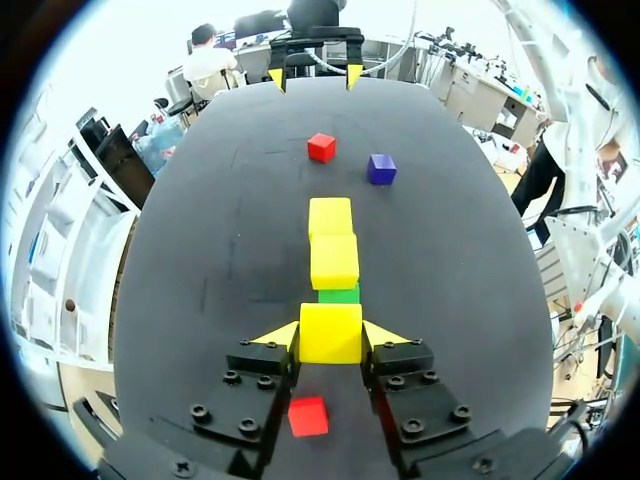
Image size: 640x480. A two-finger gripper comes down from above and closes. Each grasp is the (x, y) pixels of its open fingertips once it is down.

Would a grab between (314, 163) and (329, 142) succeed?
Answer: Yes

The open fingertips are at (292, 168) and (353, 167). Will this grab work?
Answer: No

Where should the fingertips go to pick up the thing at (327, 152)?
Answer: [[294, 152], [347, 149]]

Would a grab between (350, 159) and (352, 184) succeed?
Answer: No

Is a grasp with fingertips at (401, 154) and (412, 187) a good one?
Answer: No

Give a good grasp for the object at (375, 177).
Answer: [[361, 173], [397, 174]]

